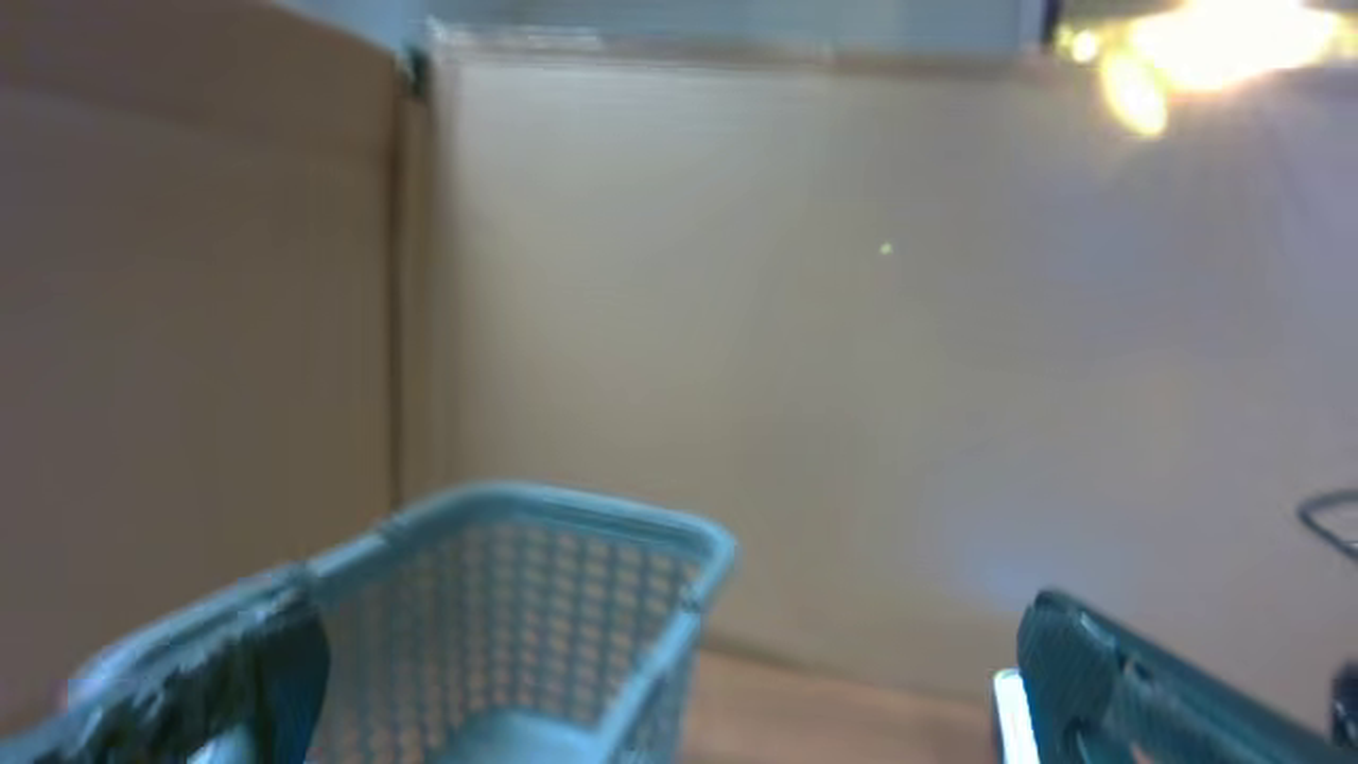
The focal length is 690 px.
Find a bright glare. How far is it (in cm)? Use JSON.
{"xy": [1134, 94], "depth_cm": 71.3}
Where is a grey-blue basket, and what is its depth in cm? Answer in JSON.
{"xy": [516, 601], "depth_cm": 74.3}
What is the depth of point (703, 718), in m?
0.809
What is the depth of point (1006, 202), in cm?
76.4
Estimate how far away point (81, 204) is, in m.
0.551
